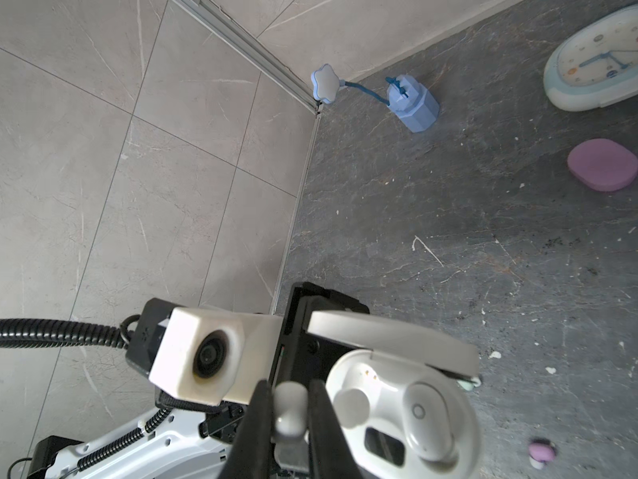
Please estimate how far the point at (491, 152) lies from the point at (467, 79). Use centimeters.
roughly 14.7 cm
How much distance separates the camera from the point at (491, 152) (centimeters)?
roughly 44.0 cm
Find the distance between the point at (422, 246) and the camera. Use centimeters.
roughly 47.8 cm
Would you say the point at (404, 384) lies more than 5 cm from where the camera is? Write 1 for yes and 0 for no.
1
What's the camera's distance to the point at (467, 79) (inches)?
roughly 19.5 in
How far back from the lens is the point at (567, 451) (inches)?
roughly 12.3 in
